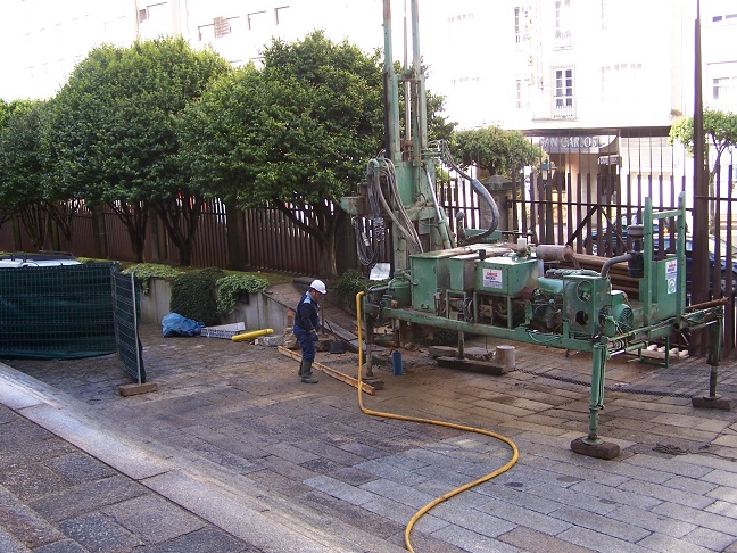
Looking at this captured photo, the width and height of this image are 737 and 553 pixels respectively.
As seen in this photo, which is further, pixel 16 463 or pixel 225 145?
pixel 225 145

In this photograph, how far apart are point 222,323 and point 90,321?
338cm

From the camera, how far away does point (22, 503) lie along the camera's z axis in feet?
19.8

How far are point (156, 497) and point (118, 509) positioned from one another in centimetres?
28

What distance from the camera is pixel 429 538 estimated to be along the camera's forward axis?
6.23m

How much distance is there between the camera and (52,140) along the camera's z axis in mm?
20837

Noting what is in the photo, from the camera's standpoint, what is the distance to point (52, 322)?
1390 centimetres

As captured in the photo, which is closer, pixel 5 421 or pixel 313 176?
pixel 5 421

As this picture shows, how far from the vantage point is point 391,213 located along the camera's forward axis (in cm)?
1110

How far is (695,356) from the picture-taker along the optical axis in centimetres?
1137

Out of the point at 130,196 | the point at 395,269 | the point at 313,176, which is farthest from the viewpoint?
the point at 130,196

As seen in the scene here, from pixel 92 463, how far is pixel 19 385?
11.4 ft

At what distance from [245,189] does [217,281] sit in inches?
88.5

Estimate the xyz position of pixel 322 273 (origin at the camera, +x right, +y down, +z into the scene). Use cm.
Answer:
(-92, -6, 1645)

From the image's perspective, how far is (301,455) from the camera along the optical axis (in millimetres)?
8380

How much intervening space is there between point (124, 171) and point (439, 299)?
447 inches

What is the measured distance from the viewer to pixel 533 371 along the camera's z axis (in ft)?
37.8

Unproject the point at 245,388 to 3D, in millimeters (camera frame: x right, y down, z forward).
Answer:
(-1719, 1561, 11450)

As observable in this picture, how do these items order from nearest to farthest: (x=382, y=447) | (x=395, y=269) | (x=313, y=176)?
1. (x=382, y=447)
2. (x=395, y=269)
3. (x=313, y=176)

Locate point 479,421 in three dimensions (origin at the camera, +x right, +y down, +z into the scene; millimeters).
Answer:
(1257, 1643, 9293)

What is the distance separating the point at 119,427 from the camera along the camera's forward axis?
8237 millimetres

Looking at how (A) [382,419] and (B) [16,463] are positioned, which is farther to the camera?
(A) [382,419]

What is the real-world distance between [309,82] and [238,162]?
1955 mm
